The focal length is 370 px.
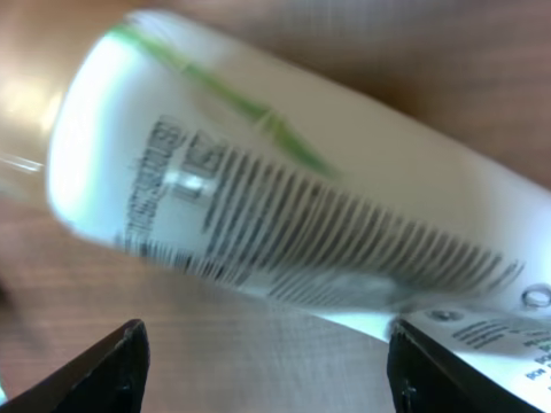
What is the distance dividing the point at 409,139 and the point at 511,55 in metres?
0.034

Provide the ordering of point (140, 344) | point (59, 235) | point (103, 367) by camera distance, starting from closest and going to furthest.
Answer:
point (103, 367) → point (140, 344) → point (59, 235)

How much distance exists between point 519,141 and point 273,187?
0.068 meters

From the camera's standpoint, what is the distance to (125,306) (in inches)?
5.00

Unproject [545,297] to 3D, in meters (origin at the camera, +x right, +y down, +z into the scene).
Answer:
(0.064, 0.022, 0.089)

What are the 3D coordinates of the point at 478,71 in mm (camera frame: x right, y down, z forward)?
(50, -33, 92)

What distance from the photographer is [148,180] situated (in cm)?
7.6

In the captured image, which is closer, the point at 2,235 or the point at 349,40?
the point at 349,40

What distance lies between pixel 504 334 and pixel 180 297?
0.095 meters

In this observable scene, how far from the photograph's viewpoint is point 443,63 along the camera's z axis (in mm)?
92

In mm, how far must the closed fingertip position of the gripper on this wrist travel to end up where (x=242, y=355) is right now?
39

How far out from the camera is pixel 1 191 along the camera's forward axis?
0.116m

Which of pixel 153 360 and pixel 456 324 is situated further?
pixel 153 360

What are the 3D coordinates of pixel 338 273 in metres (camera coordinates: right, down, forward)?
(0.014, 0.015, 0.086)

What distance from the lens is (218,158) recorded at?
2.93 inches

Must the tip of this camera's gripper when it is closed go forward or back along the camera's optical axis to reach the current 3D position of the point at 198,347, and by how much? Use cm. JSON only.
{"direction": "forward", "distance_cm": 3.5}

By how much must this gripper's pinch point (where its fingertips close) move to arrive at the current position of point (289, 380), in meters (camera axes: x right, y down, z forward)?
(0.008, 0.027, 0.036)

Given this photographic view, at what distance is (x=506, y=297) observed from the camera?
0.089m

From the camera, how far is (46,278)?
127 mm

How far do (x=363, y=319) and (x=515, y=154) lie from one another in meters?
0.059

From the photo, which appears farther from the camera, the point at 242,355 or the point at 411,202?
the point at 242,355

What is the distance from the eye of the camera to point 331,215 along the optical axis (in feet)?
0.259

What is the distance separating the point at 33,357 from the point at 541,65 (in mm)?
189

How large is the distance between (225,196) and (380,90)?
1.97 inches

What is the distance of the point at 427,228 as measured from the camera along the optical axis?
0.082 meters

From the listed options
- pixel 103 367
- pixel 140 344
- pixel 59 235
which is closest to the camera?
pixel 103 367

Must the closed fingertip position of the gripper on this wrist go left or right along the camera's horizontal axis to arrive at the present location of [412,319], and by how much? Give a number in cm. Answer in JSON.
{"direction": "right", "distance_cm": 3.9}
